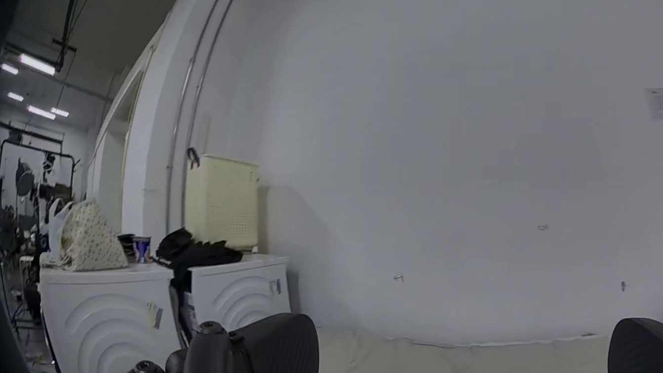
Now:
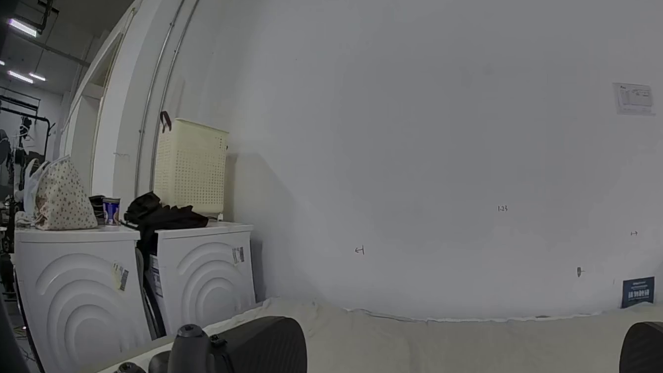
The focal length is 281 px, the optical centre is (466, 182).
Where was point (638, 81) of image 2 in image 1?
out of view
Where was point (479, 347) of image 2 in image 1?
[527, 372]
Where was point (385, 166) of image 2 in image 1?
[420, 192]
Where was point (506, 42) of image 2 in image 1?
[532, 56]
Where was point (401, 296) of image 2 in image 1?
[443, 322]
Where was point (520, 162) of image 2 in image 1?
[557, 179]
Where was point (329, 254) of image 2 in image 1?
[368, 283]
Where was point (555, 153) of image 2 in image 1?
[592, 167]
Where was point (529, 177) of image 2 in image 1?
[567, 194]
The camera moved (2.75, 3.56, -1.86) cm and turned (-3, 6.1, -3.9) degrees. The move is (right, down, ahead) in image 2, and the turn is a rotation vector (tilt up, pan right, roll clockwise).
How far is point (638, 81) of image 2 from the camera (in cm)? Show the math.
In image 1: out of view, so can't triangulate
Estimated depth ~ 118.1 cm
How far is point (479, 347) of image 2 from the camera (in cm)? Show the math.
In image 1: (527, 372)
Lens distortion: too large to triangulate
Estimated depth ~ 81.0 cm
